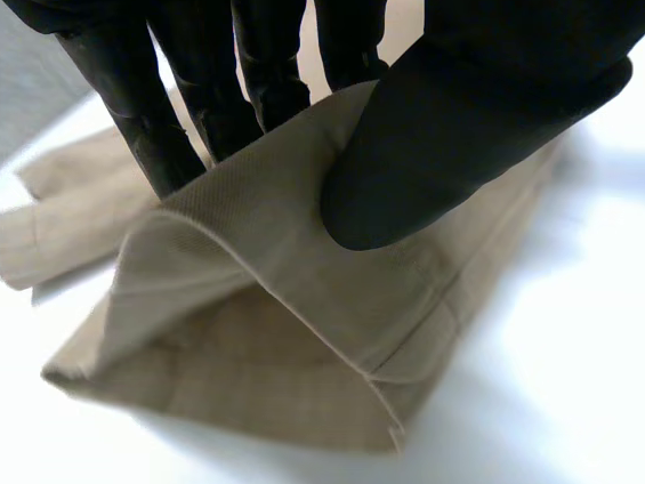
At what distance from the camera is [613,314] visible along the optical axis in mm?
211

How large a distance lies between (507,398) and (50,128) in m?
0.77

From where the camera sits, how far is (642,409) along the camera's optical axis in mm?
183

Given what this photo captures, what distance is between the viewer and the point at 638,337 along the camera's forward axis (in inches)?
7.93

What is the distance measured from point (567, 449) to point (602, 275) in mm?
92

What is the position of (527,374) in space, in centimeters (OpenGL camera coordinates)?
(9.6, -6.2, -20.3)

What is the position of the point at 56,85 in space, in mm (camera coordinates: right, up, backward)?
(-417, 246, -716)

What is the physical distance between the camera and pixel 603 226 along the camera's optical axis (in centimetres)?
24.2

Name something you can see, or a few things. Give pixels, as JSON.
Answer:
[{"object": "tan cloth", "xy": [265, 309]}]

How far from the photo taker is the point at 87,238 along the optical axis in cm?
36.1

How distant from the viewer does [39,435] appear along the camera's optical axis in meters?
0.25

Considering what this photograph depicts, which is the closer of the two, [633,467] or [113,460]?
[633,467]

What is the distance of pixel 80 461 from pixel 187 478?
66 millimetres

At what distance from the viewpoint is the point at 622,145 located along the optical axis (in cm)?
27.4

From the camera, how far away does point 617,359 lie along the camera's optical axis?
7.80 inches

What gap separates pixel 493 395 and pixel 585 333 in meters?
0.05

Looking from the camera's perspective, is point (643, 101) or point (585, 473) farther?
point (643, 101)

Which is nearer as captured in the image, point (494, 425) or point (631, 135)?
point (494, 425)
